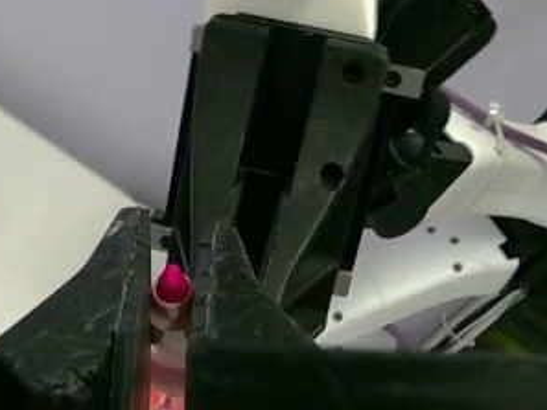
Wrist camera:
Input: Which of the two, the surface at (291, 398) or the surface at (395, 223), is further from the camera? Reply in plain English.
Output: The surface at (395, 223) is farther.
Input: Which is nearer to the camera, would you say: the surface at (23, 346) or the surface at (6, 318)? Reply in plain English.
Output: That's the surface at (23, 346).
Input: The surface at (81, 135) and the surface at (258, 302): which one is nearer to the camera? Reply in plain English.
Output: That would be the surface at (258, 302).
Input: So is the surface at (439, 15) further from the camera than 60 cm, would you say? (yes/no)
Output: No
Input: Distance, the surface at (81, 135) to the surface at (258, 302)? Reply in plain English.
Output: approx 74.1 cm
Input: How long would a straight line from the surface at (291, 398) to the surface at (6, 318) be? Reply in plain English.
Output: Straight line: 59.3 cm.
